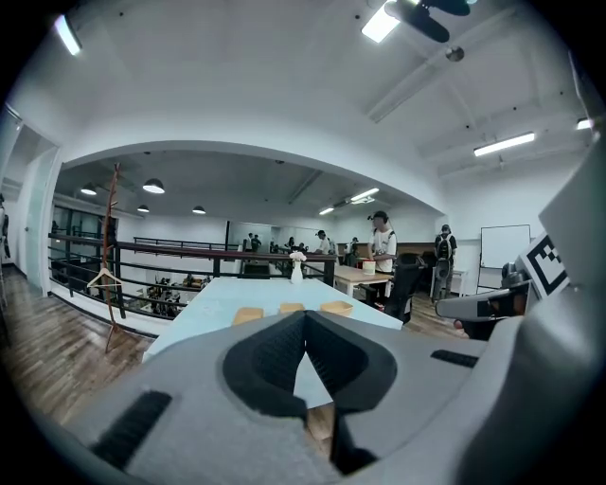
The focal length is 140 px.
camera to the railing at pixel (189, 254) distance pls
1.17 meters.
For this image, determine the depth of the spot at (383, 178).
1.91 meters.
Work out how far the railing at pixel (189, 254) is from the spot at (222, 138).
1.24 meters.
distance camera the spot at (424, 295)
3.03 meters.
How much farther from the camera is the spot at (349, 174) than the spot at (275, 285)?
0.70 meters.
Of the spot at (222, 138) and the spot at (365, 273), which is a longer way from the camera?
The spot at (365, 273).
